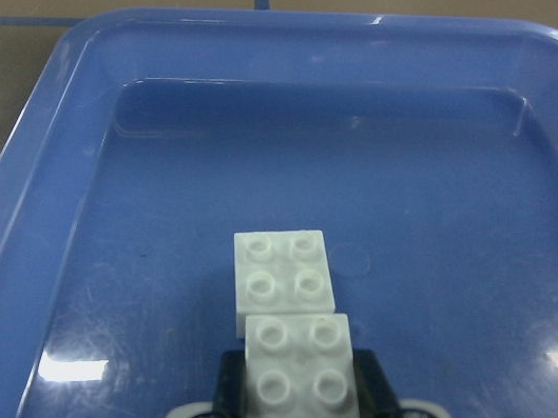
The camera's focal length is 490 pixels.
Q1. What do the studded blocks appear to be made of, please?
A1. Hard plastic

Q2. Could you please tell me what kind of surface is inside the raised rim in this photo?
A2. It is the smooth, shiny blue base of a tray.

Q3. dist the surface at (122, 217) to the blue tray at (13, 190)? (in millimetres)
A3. 44 millimeters.

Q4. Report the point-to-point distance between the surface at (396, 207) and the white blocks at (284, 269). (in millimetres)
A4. 70 millimeters.

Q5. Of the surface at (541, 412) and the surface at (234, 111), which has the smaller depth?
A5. The surface at (541, 412).

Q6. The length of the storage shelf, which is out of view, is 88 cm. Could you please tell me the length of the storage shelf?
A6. 88 cm

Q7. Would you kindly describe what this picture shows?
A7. Two pale, studded toy-style blocks are seen from above with a blue tray around them, and parts of a gripper are visible at the bottom edge.

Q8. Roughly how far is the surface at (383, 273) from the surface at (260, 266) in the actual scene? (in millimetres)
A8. 53 millimeters.

